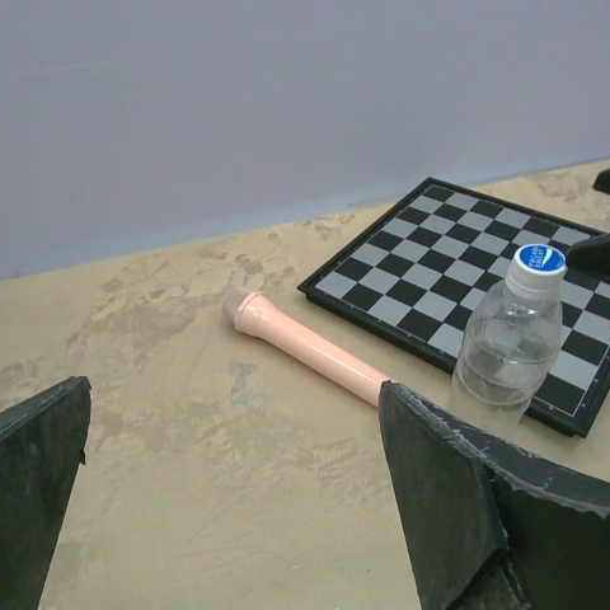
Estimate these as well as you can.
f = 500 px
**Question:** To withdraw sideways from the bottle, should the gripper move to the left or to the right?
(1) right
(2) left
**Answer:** (2)

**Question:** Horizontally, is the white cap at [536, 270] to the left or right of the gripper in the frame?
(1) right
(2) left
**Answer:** (1)

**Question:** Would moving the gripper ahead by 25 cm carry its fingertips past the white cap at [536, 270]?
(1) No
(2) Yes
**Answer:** (2)

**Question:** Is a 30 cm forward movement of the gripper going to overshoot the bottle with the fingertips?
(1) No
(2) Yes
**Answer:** (2)

